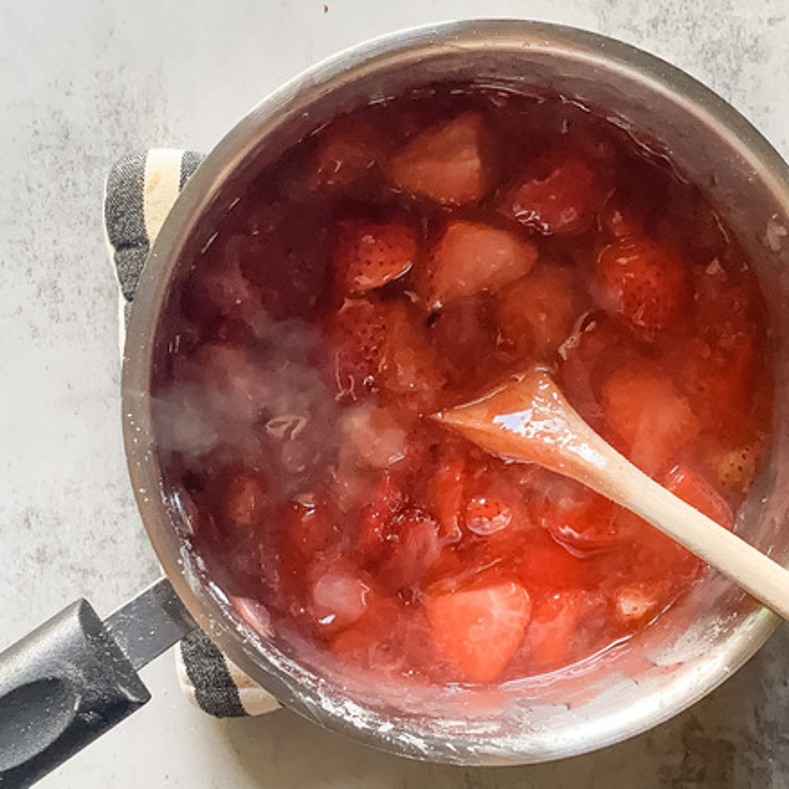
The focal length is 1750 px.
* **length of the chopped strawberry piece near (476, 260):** 3.0 centimetres
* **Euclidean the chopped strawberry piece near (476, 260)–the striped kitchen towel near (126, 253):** 10.7 centimetres
